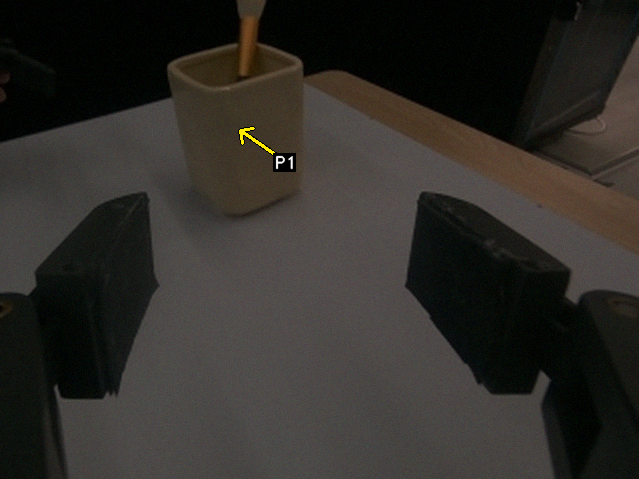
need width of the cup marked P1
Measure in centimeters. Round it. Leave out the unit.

9

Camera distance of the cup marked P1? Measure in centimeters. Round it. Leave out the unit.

30

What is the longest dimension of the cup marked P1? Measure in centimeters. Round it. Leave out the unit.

14

